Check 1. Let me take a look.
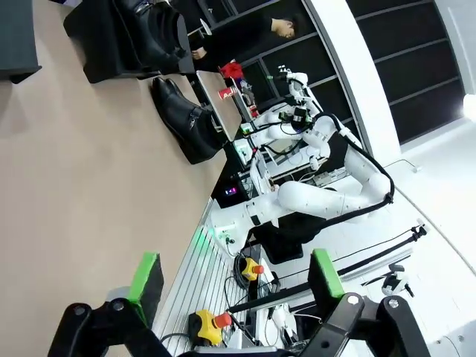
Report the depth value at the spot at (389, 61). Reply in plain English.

3.66 m from the camera.

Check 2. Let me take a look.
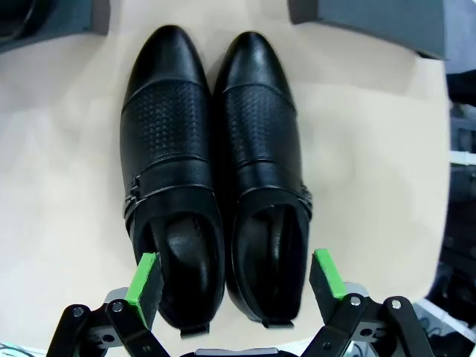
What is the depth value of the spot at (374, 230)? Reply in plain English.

I'd estimate 0.32 m.

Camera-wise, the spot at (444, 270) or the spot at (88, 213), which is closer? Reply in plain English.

The spot at (88, 213) is closer to the camera.

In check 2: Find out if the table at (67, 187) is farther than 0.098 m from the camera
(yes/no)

Yes

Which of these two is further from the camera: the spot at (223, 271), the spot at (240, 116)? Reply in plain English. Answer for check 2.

Looks like the spot at (240, 116).

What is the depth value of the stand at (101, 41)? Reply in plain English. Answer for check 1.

Around 0.40 m.

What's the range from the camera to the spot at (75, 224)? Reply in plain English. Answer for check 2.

0.25 m, roughly.

